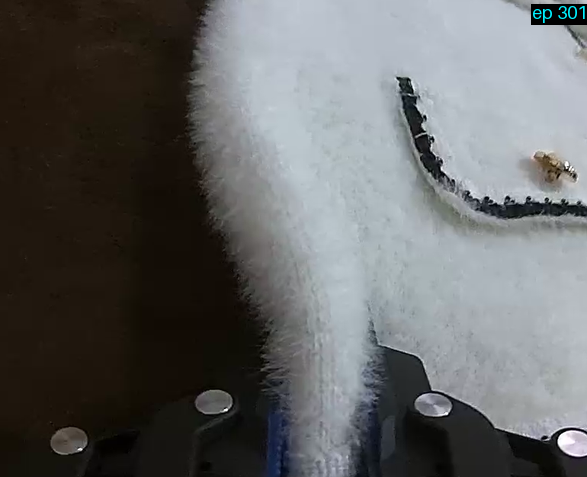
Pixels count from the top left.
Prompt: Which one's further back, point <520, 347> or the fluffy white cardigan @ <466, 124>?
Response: It would be the fluffy white cardigan @ <466, 124>.

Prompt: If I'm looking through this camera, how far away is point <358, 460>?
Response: Approximately 0.08 metres.

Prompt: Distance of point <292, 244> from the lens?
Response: Point <292, 244> sits about 0.10 metres away.

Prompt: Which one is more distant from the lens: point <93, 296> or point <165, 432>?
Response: Point <93, 296> is further away.

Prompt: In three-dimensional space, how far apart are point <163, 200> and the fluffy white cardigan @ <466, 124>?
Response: Somewhere around 0.12 metres.

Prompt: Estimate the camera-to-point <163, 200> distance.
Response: Approximately 0.13 metres.

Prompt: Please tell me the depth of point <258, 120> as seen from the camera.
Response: I'd say 0.12 metres.

